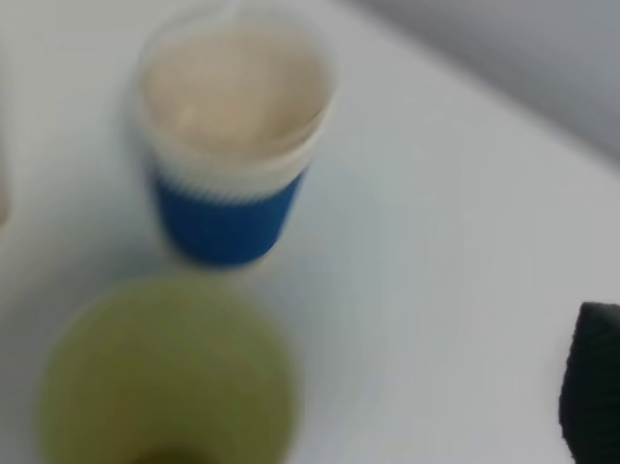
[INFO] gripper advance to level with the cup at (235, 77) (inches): 9.4
